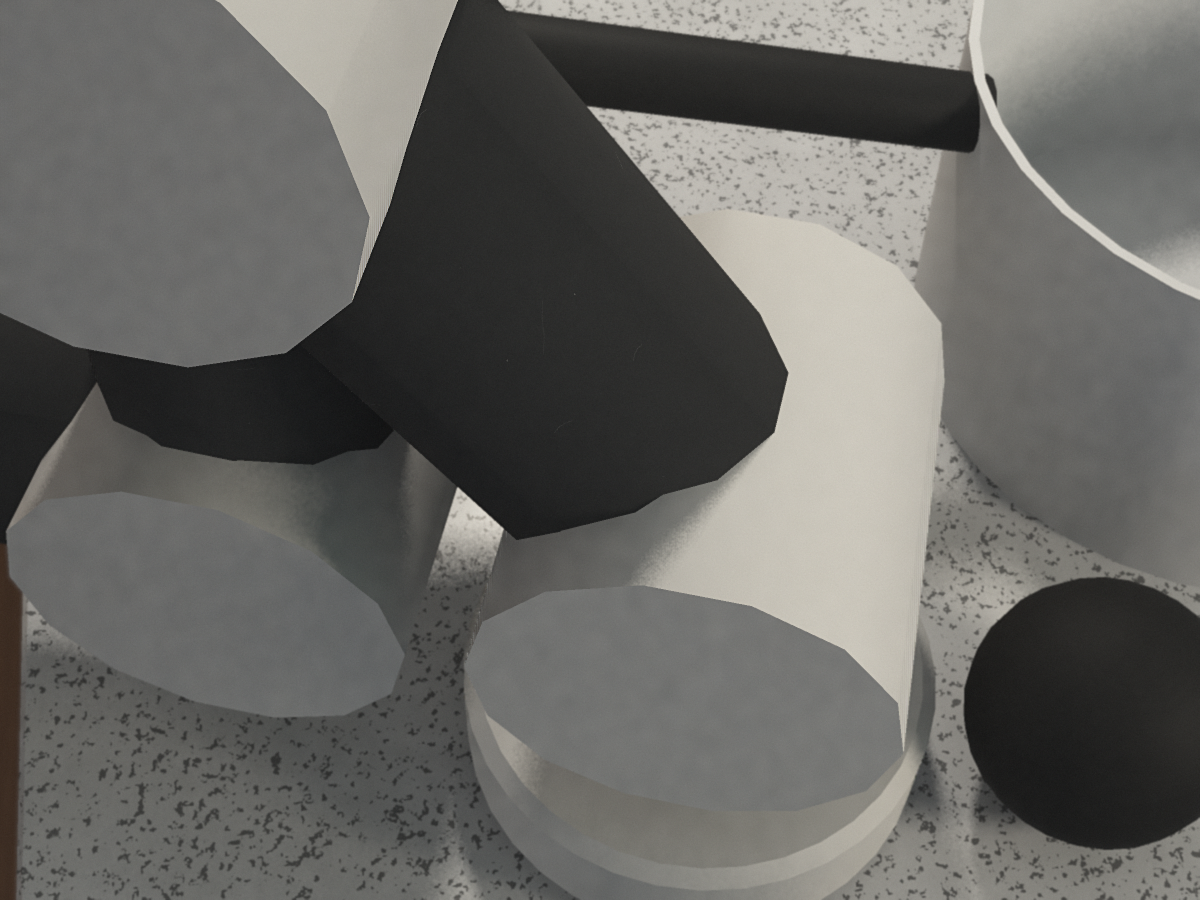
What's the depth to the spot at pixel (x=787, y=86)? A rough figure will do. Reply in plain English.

Depth: 45 centimeters.

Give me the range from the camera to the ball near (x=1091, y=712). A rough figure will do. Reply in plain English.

It's 41 centimeters away.

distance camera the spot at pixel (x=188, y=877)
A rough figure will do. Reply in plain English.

Depth: 44 centimeters.

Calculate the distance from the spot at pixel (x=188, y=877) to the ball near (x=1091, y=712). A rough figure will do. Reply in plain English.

I get 23 centimeters.

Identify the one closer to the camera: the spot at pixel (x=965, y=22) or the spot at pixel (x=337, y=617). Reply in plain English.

The nearer one is the spot at pixel (x=337, y=617).

